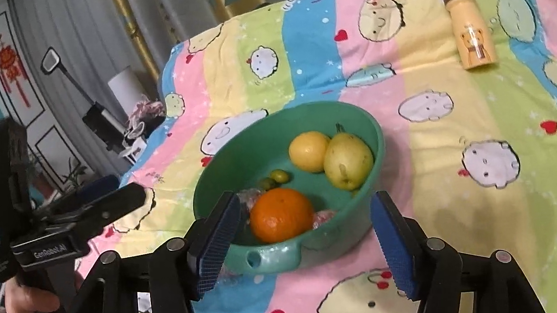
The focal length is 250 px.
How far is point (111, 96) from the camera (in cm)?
123.8
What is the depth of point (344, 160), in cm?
25.2
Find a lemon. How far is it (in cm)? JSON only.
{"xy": [308, 151], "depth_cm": 30.2}
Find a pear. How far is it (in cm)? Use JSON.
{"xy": [347, 160], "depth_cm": 25.1}
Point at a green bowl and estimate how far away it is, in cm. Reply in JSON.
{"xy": [227, 169], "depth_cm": 30.5}
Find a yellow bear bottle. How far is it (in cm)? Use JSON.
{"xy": [472, 32], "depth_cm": 32.1}
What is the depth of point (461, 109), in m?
0.30
